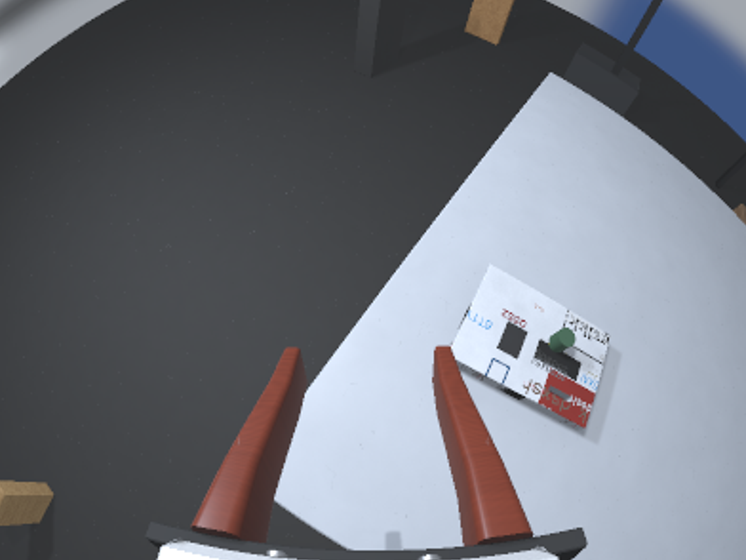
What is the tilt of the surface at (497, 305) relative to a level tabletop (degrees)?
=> 0°.
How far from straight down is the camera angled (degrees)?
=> 27°.
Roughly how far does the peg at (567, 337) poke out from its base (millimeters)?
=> 20 mm.
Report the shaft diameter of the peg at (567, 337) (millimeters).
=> 20 mm.
